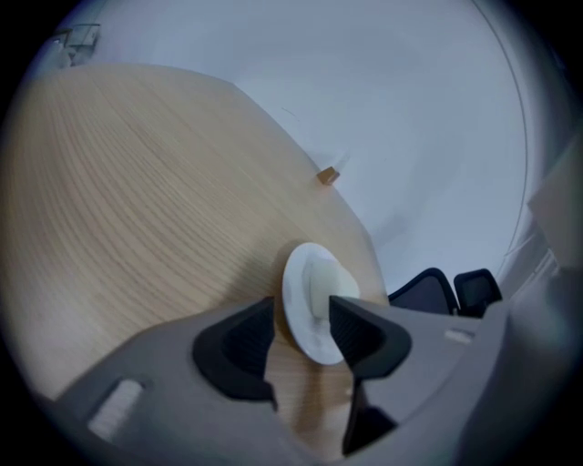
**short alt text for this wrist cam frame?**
Gripper over a wooden table

**camera to the spot at pixel x=284, y=238 distance pls**
17.6 centimeters or so.

**how far away is the spot at pixel x=371, y=160 from the camera in this shot**
Somewhere near 44.4 centimeters.

**Depth reading at the small wooden block located at x=329, y=176?**
I'd say 42.5 centimeters.

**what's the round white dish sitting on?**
the wood-grain table

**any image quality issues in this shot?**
It's a bit soft, with dark vignetting in the corners and fisheye-like distortion.

**Looking at this photo, what's the depth of the spot at pixel x=303, y=216?**
It's about 24.2 centimeters away.

